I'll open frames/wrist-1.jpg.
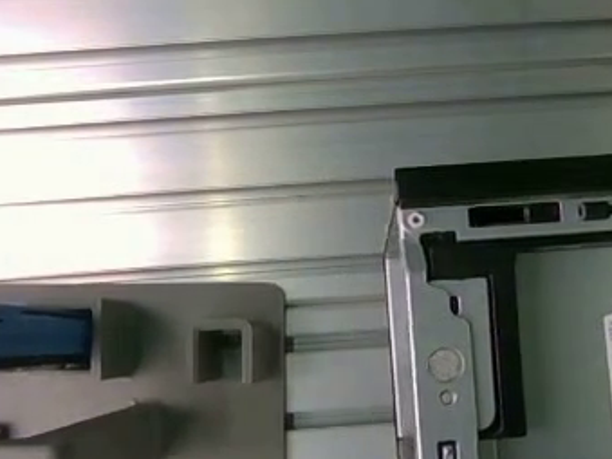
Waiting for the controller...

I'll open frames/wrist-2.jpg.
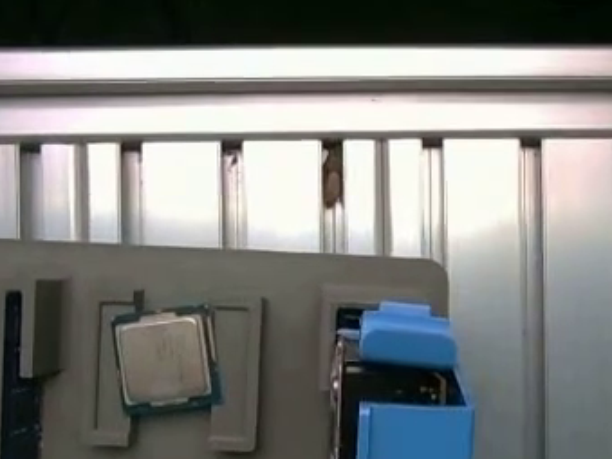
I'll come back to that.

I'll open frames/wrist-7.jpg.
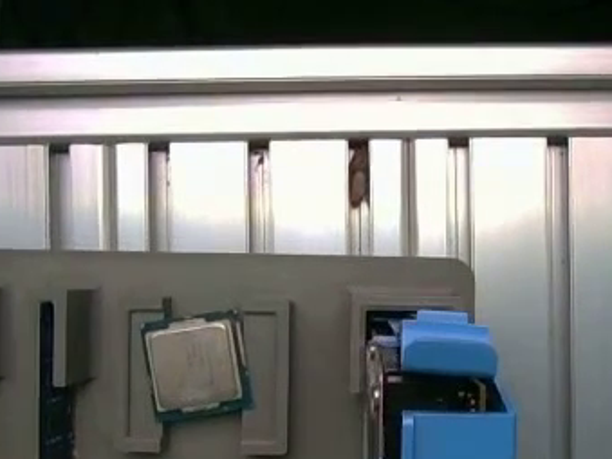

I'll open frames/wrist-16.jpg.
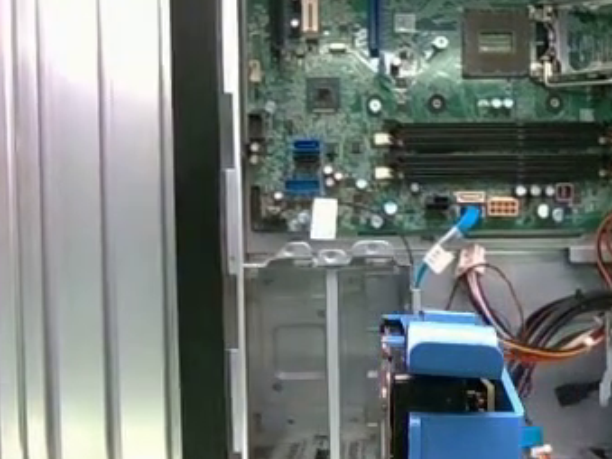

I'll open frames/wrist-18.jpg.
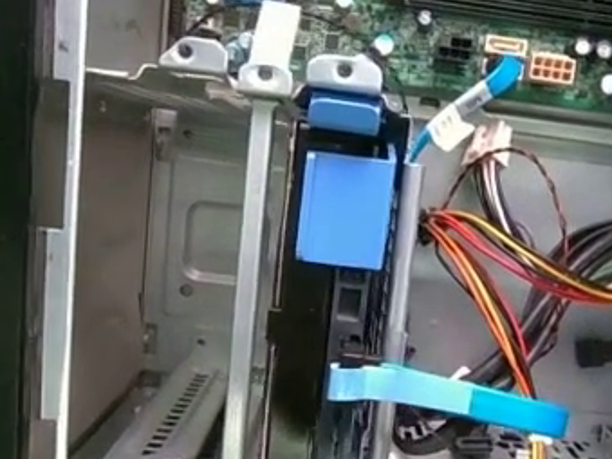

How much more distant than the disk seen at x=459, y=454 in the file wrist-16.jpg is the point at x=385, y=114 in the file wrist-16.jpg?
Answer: 0.338 m
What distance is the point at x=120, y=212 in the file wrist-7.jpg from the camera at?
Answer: 0.296 m
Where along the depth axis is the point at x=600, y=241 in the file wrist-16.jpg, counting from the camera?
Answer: 0.428 m
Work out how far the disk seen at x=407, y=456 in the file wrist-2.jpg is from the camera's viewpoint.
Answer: 0.123 m
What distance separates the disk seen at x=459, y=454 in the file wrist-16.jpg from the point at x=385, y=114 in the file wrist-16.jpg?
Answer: 0.356 m
